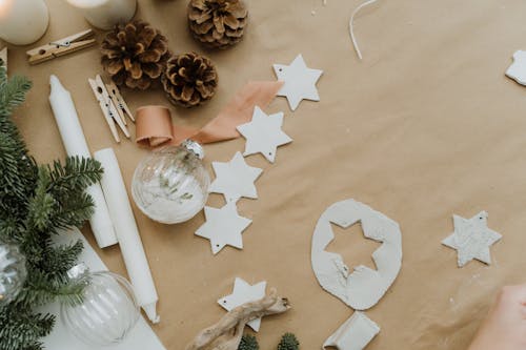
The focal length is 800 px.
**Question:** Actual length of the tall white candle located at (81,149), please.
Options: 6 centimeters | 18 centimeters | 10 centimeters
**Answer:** 18 centimeters

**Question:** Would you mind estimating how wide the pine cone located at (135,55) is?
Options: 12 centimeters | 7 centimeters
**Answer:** 7 centimeters

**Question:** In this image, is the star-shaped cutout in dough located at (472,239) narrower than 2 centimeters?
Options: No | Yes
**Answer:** No

